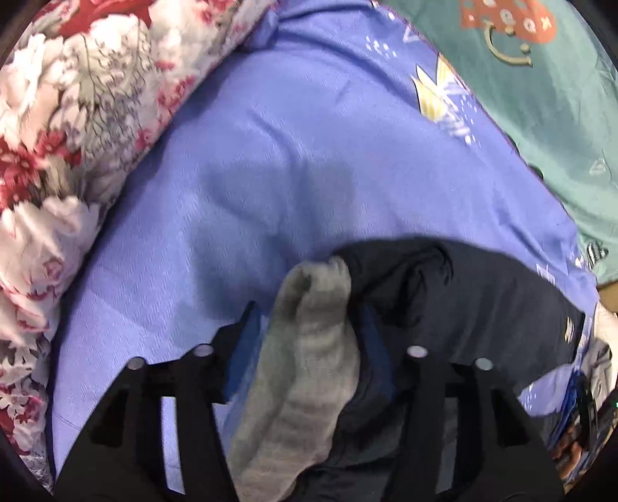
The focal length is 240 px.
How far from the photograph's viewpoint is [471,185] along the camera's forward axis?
18.8 centimetres

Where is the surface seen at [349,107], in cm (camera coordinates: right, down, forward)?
(3.5, -11.9, 17.5)

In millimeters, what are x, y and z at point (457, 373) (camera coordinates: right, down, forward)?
(53, 44, 63)

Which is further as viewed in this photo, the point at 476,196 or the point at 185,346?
the point at 476,196

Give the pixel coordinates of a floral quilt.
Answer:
[58,128]

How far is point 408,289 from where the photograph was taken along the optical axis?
128 mm

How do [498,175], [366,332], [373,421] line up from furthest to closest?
[498,175]
[373,421]
[366,332]

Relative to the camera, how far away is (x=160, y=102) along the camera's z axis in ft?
0.36

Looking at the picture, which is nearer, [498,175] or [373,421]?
[373,421]

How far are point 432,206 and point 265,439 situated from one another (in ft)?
0.66

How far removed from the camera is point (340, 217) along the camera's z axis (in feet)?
0.52

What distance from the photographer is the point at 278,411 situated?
9.7 centimetres

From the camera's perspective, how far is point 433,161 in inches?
7.15

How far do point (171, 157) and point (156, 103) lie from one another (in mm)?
46

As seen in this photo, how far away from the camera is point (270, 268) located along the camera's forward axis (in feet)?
0.46

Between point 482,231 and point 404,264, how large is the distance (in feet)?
0.43

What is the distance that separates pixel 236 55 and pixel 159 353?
10.52 inches

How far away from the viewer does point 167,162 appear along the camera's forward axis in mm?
145
